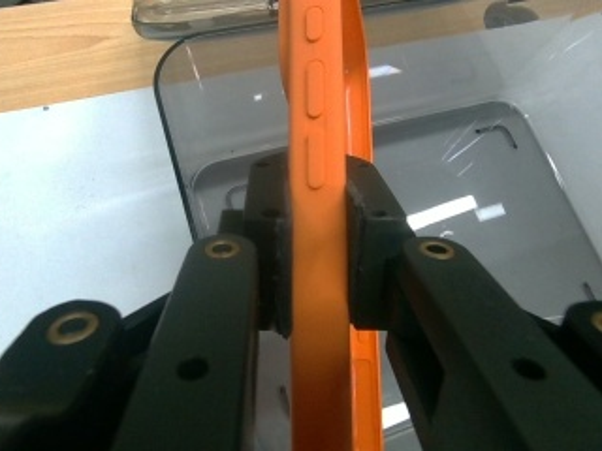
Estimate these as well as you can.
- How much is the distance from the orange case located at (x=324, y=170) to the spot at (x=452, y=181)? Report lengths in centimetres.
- Approximately 18.1 centimetres.
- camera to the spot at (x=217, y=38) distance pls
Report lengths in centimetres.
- Approximately 15.2 centimetres.
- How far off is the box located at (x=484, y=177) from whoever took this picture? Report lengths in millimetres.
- Approximately 258 millimetres.
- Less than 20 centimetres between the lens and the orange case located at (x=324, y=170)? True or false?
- True.
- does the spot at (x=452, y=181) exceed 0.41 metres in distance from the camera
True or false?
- False.
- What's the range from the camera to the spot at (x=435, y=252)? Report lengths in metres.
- Approximately 0.083 metres.
